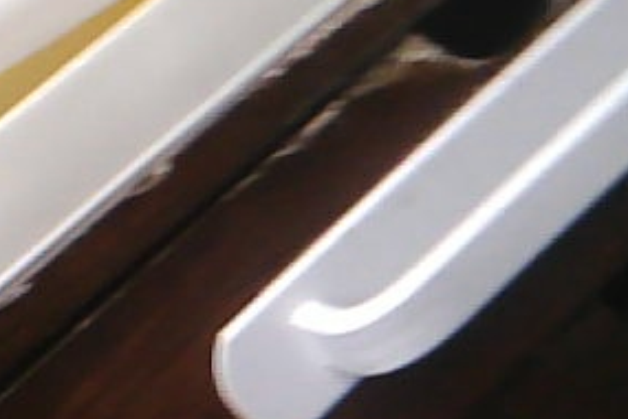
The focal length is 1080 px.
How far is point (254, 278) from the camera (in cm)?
23.4
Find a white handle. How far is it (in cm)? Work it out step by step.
Pixel: (477, 201)
Edges: (512, 66), (616, 180)
Size in the image = √((616 − 512)² + (180 − 66)²) = 154 px
Actual size ≈ 3.2 cm
Distance = focal length × actual size ÷ size in the image = 1080 × 3.2 ÷ 154 = 22.4 cm
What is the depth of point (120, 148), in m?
0.236
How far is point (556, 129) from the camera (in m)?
0.236
